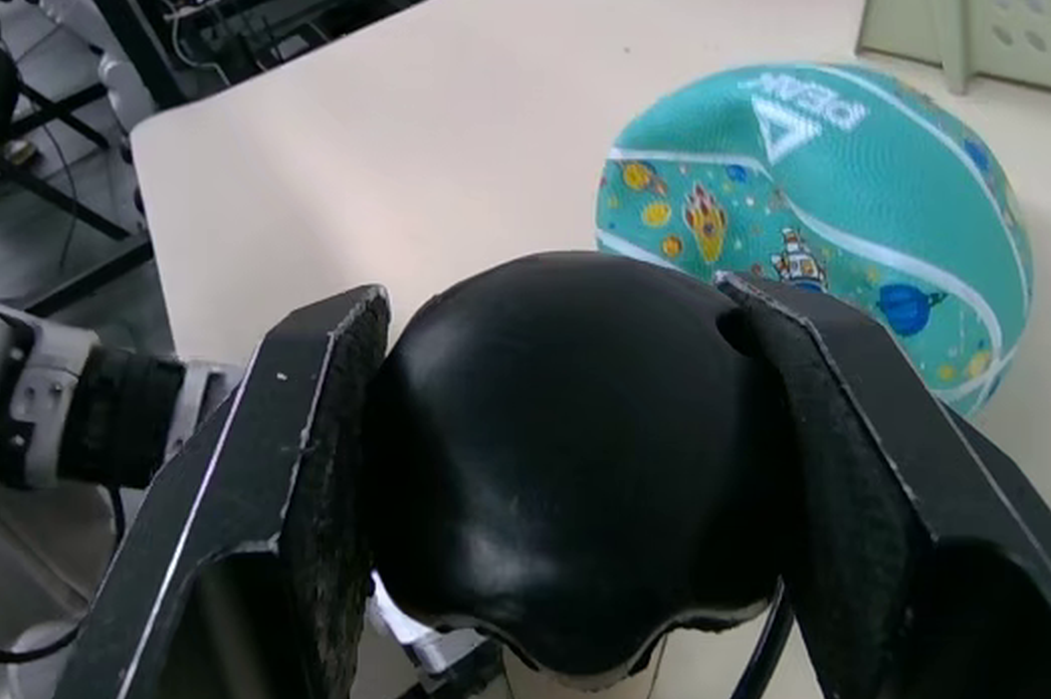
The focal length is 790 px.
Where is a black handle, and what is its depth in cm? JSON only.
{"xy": [563, 452], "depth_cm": 7.1}
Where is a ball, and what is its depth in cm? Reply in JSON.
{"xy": [814, 211], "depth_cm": 28.8}
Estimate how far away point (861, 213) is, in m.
0.27
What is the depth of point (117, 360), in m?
0.34
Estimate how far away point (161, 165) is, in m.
0.71
